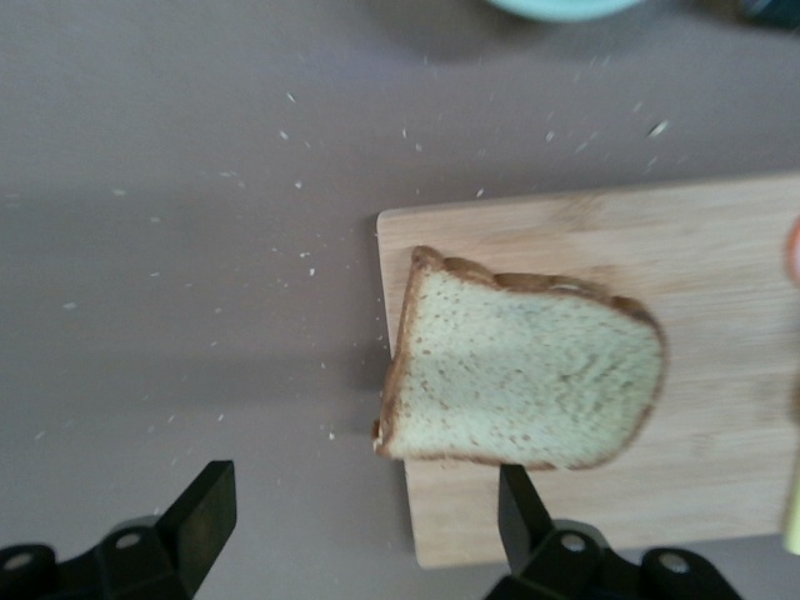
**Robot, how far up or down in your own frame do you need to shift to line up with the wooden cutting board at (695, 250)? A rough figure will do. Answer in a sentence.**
To line the gripper up with the wooden cutting board in its own frame, it must move 0.08 m up.

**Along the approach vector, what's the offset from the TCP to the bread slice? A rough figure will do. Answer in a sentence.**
Counting only the direction the gripper points, the bread slice is ahead of the jaw tips by 0.09 m.

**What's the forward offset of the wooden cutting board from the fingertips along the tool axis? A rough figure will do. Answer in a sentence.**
The wooden cutting board lies ahead of the gripper tips, along the gripper axis, by 0.09 m.

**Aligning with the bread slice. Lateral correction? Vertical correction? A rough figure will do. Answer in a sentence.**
To point right at the bread slice, I need to shift 0.08 m to the right and 0.01 m up.

